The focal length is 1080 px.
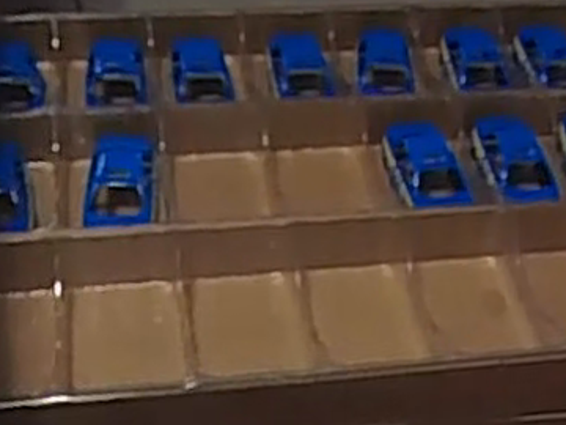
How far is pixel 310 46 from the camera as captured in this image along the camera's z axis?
1.002m

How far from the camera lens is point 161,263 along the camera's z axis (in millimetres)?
764

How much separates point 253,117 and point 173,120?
2.53 inches

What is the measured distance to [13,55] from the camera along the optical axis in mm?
926

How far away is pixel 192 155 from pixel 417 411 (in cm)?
31.7

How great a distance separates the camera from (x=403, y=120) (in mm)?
915

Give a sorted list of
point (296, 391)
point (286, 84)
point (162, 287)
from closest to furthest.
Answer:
point (296, 391), point (162, 287), point (286, 84)

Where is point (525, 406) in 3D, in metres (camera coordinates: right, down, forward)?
(0.161, 0.129, 0.700)

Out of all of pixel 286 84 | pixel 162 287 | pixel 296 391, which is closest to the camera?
pixel 296 391

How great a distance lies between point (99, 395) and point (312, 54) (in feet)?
1.533

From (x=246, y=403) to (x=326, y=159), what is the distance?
12.07 inches

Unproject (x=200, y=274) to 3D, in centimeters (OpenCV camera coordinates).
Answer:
(-5.9, 4.5, 77.8)

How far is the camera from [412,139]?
0.897m

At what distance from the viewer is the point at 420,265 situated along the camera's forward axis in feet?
2.638

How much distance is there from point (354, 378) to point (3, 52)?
0.443 metres

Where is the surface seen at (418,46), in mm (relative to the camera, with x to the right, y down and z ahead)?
(131, -159, 1041)

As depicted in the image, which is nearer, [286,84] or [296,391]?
[296,391]

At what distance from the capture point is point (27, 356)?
2.494 ft

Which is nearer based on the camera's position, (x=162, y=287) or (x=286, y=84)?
(x=162, y=287)

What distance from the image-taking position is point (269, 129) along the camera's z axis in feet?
2.940

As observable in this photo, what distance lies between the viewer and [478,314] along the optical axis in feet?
2.503

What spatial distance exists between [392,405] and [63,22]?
47.3 cm

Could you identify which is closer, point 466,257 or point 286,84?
point 466,257
